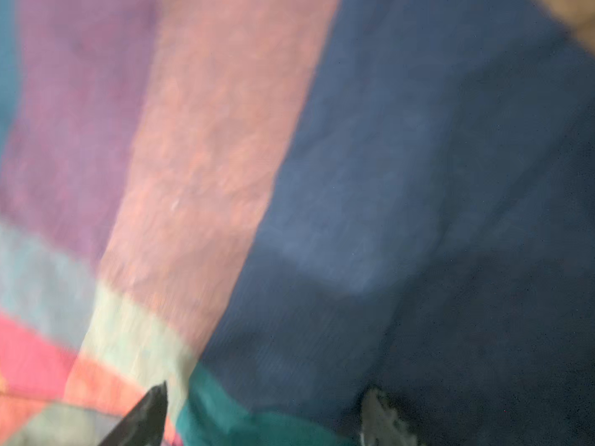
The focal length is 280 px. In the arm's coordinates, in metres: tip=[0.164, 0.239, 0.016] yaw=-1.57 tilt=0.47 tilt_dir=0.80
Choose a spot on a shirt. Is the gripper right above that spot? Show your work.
Shirt: at (432, 215)
Spot straight below the gripper: (265, 398)
Offset right in the image: about 0.047 m
Offset up in the image: about 0.060 m
Image right, in the arm's axes = (cos(yaw), sin(yaw)) = (cos(-1.57), sin(-1.57)) = (0.001, -1.000)
Image up, in the arm's axes = (-sin(yaw), cos(yaw)) = (1.000, 0.001)
Move = offset right * image right + offset up * image up = 0.047 * (0.001, -1.000) + 0.060 * (1.000, 0.001) = (0.060, -0.047) m
Goal = tip + move = (0.164, 0.239) + (0.060, -0.047) = (0.224, 0.192) m
Length of the move = sqrt(0.060^2 + (-0.047)^2) = 0.076 m
Lined up (within 0.02 m)? 0.076 >= 0.02, so no
